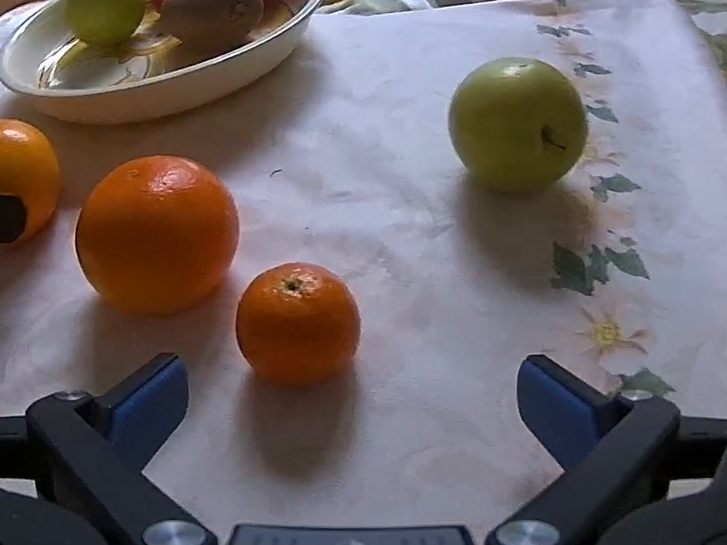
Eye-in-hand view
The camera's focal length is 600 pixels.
Prompt: True or false: from the camera, it is false that the green apple @ [519, 126] is right of the small mandarin @ [300, 322]?
Response: false

Prompt: From the camera's view, does putting your hand on the left side of the green apple @ [519, 126] and pushing move the green apple @ [519, 126] toward the small mandarin @ [300, 322]?
Response: no

Prompt: Does a band rising from the image's bottom edge touch the green apple @ [519, 126] before it touches the small mandarin @ [300, 322]?
Response: no

